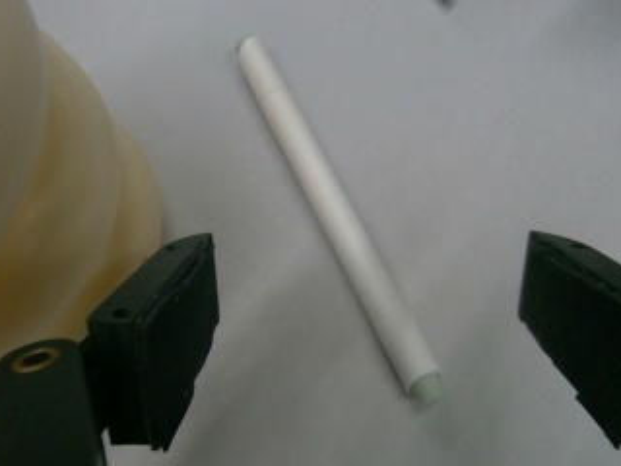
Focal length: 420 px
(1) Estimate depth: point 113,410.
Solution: 6.8 centimetres.
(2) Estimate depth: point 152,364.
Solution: 6.8 centimetres.
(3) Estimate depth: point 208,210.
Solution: 15.3 centimetres.
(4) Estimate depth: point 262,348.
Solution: 13.8 centimetres.
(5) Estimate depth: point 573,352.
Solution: 8.0 centimetres.
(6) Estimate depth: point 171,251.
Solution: 8.8 centimetres.
